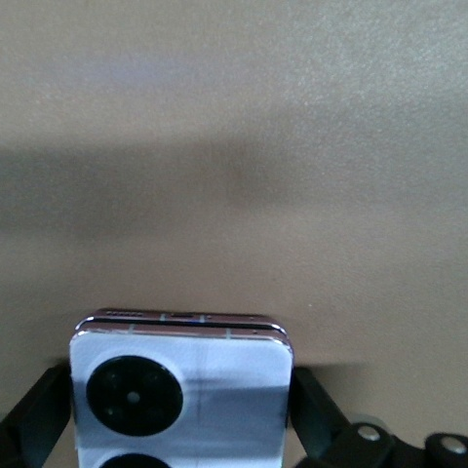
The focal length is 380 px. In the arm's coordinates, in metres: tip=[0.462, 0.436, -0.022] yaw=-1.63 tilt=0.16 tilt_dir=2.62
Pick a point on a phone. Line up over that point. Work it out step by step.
Phone: at (177, 389)
Where the gripper would land: (180, 372)
Error right in the image ≈ 0.005 m
Error up in the image ≈ 0.022 m, after correcting for the viewing angle (in raw pixels, the point is below the landing spot)
Image right, in the arm's axes = (cos(yaw), sin(yaw)) = (cos(-1.63), sin(-1.63)) = (-0.059, -0.998)
Image up, in the arm's axes = (-sin(yaw), cos(yaw)) = (0.998, -0.059)
Move = error right · image right + error up · image up = 0.005 · (-0.059, -0.998) + 0.022 · (0.998, -0.059) = (0.022, -0.006) m
Goal = tip + move = (0.462, 0.436) + (0.022, -0.006) = (0.484, 0.430) m
Length of the move = √(0.022² + (-0.006)²) = 0.023 m
Lined up before moving (within 0.02 m)? 0.023 ≥ 0.02, so no
